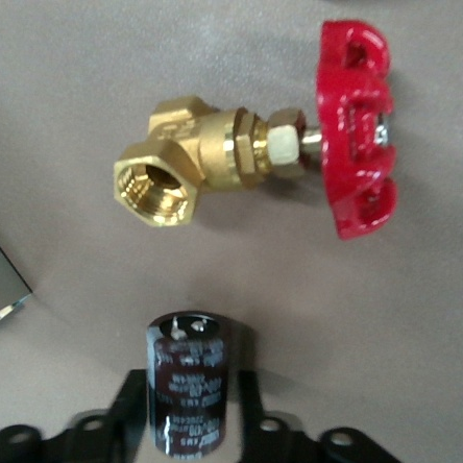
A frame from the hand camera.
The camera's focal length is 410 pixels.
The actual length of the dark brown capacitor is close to 5 cm.
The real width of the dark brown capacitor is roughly 3 cm.
